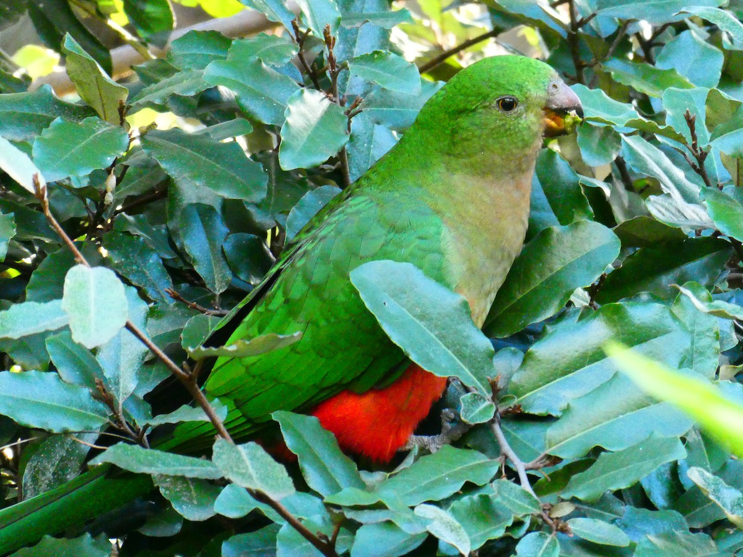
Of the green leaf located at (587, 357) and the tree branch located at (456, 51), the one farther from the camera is the tree branch.
